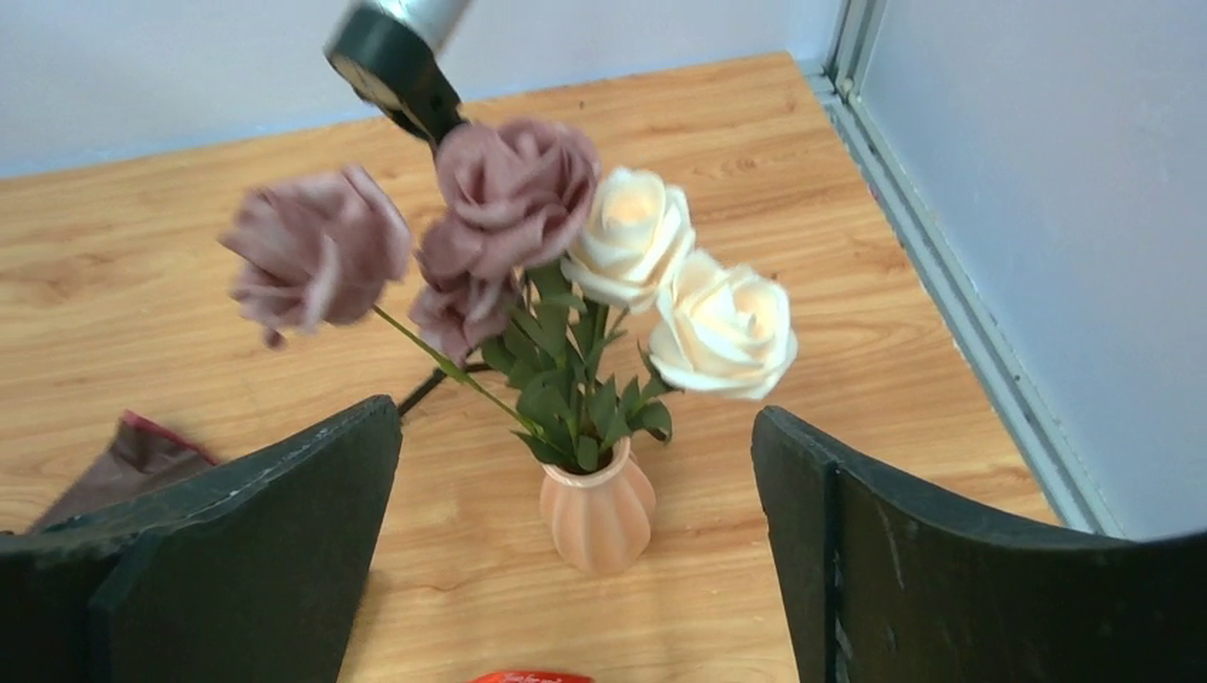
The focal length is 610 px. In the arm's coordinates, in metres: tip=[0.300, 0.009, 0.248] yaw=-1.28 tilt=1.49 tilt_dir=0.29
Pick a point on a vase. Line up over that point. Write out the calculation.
Vase: at (597, 505)
Going straight down, the gripper lands at: (623, 608)
Error right in the image: about -0.006 m
Error up in the image: about 0.019 m
Image right, in the arm's axes = (cos(yaw), sin(yaw)) = (cos(-1.28), sin(-1.28)) = (0.287, -0.958)
Image up, in the arm's axes = (-sin(yaw), cos(yaw)) = (0.958, 0.287)
Move = error right * image right + error up * image up = -0.006 * (0.287, -0.958) + 0.019 * (0.958, 0.287) = (0.016, 0.011) m
Target = tip + move = (0.300, 0.009) + (0.016, 0.011) = (0.316, 0.020) m
Distance to move = sqrt(0.016^2 + 0.011^2) = 0.019 m
Already lined up (within 0.02 m)? 0.019 < 0.02, so yes
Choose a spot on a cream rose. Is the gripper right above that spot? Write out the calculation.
Cream rose: at (722, 337)
Going straight down, the gripper lands at: (623, 608)
Error right in the image: about 0.041 m
Error up in the image: about 0.032 m
Image right, in the arm's axes = (cos(yaw), sin(yaw)) = (cos(-1.28), sin(-1.28)) = (0.287, -0.958)
Image up, in the arm's axes = (-sin(yaw), cos(yaw)) = (0.958, 0.287)
Move = error right * image right + error up * image up = 0.041 * (0.287, -0.958) + 0.032 * (0.958, 0.287) = (0.042, -0.030) m
Target = tip + move = (0.300, 0.009) + (0.042, -0.030) = (0.342, -0.021) m
Distance to move = sqrt(0.042^2 + (-0.030)^2) = 0.052 m
Lined up (within 0.02 m)? 0.052 >= 0.02, so no
